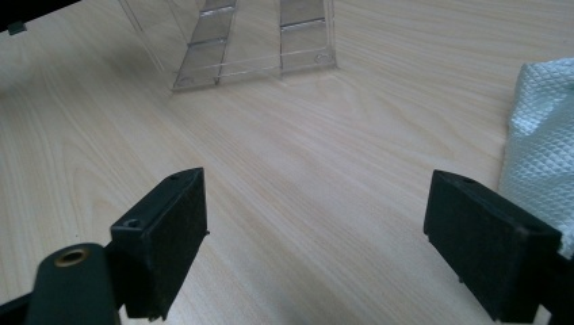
So how far away from us is point (18, 50) in this picture (meters)? Digits only. 0.379
Looking at this photo, would you say point (348, 14) is nearer to the camera than point (450, 291)? Yes or no? No
Please tell me the depth of point (301, 38) as seen from the camera. Give it in meters. Digits only. 0.285
Is the gap between the camera and point (119, 145) smaller than 0.16 m? Yes or no? No
How far into the scene is point (81, 229), counting from the camera (meters)? Digits only. 0.177
Range to point (127, 194) (meters)? Digits only. 0.189
